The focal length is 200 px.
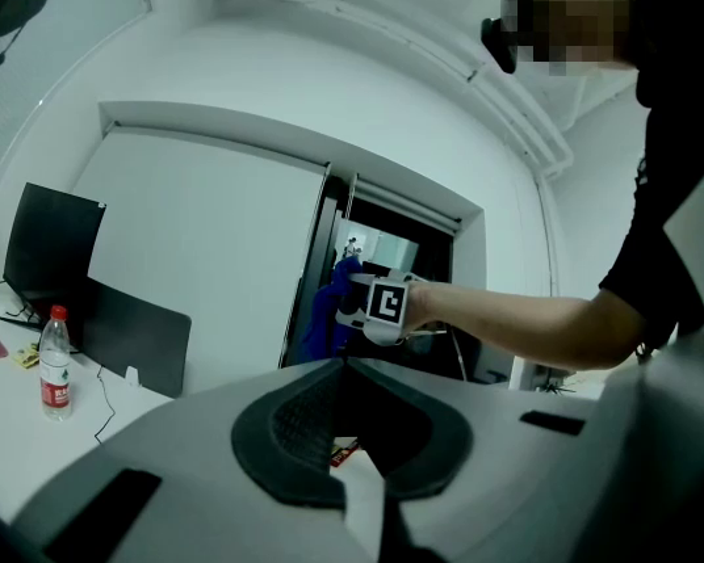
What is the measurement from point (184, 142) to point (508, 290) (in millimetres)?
1808

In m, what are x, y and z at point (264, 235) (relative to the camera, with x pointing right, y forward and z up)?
(-0.332, 0.696, 0.172)

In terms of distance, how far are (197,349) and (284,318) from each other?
1.107ft

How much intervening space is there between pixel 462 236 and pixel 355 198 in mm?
677

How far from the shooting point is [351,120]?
0.717 metres

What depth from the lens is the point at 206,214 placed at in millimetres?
618

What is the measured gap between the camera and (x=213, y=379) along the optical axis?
584mm

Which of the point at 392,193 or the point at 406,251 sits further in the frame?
the point at 406,251

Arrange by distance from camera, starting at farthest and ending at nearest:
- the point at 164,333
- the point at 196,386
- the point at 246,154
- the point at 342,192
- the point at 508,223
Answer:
1. the point at 508,223
2. the point at 342,192
3. the point at 246,154
4. the point at 196,386
5. the point at 164,333

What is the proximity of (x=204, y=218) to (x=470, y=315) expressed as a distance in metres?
0.851

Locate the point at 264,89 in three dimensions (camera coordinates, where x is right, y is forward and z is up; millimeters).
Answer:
(-378, 588, 834)

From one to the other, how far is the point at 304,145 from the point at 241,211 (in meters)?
0.392

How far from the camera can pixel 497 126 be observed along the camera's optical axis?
1.237 m

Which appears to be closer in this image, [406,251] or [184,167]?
[184,167]

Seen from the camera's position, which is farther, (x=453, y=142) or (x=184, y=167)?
(x=453, y=142)

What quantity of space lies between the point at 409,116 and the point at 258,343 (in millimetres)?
1333

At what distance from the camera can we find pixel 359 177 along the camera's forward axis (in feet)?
2.912

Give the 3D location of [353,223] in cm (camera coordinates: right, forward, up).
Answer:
(1.2, 104.7, 31.6)

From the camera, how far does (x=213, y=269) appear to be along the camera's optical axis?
0.617 metres

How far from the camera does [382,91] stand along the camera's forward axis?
0.832 metres

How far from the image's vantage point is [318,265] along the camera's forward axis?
84.1 cm

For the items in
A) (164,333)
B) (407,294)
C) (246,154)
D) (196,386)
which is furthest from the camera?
(246,154)

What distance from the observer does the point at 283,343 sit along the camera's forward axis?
0.689 meters
